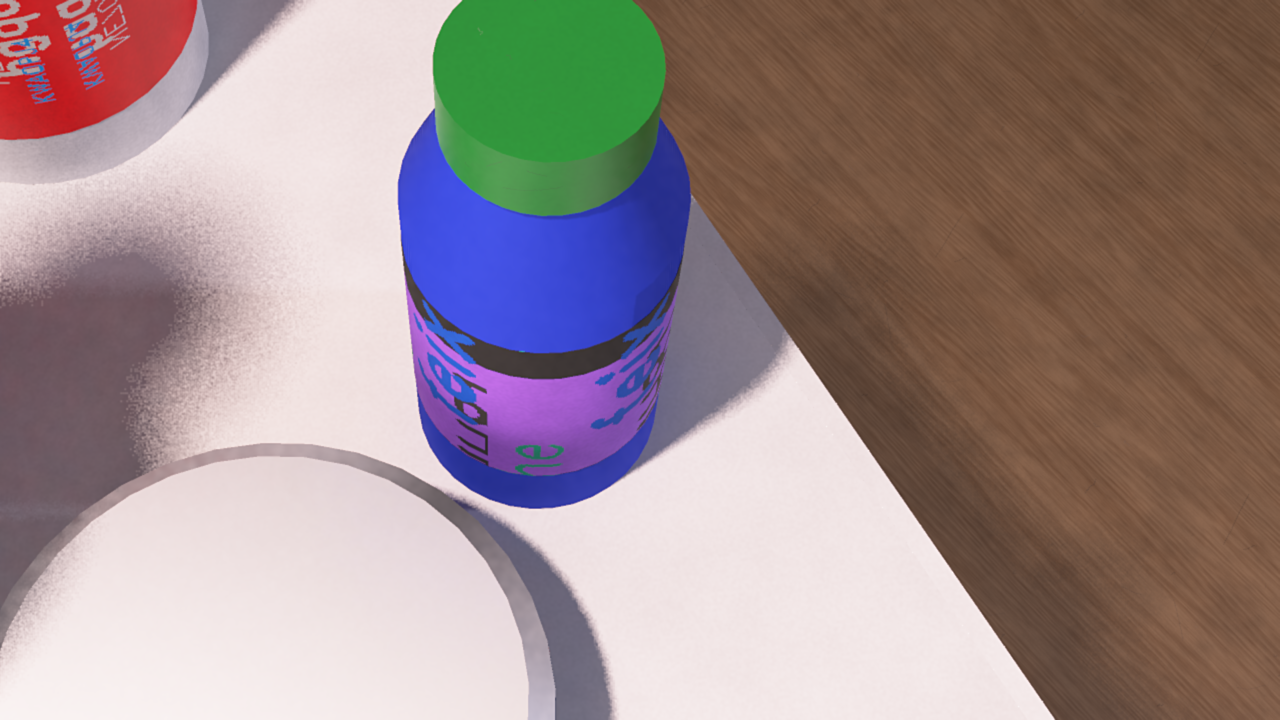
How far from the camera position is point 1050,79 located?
1.985 meters

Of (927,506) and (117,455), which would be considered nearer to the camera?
(117,455)

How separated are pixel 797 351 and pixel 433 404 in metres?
0.072

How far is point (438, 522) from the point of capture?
0.279 m

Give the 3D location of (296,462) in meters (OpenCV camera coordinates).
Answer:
(-0.052, 0.016, 0.282)

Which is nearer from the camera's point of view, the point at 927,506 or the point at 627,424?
the point at 627,424

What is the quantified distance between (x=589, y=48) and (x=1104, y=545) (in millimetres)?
1588

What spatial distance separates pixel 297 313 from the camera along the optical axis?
1.089ft

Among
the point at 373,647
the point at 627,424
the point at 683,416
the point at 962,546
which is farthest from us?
the point at 962,546

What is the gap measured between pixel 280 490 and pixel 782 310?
5.158ft

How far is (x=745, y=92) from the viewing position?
1.951m

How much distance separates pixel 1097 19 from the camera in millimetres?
2025

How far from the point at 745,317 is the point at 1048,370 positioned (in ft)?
5.048

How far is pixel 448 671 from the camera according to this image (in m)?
0.269

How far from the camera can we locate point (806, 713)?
305 mm

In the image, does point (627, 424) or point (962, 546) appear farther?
point (962, 546)

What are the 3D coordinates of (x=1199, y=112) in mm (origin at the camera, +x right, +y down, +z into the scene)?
(600, -265, 1978)

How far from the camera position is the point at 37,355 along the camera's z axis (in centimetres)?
32.5

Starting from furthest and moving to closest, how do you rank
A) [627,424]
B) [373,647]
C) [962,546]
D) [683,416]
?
[962,546] → [683,416] → [627,424] → [373,647]

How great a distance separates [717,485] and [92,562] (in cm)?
10.7

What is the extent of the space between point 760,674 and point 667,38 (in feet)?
5.626

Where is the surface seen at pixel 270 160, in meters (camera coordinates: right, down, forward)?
(-0.069, -0.037, 0.346)

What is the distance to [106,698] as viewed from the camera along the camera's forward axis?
26.4cm
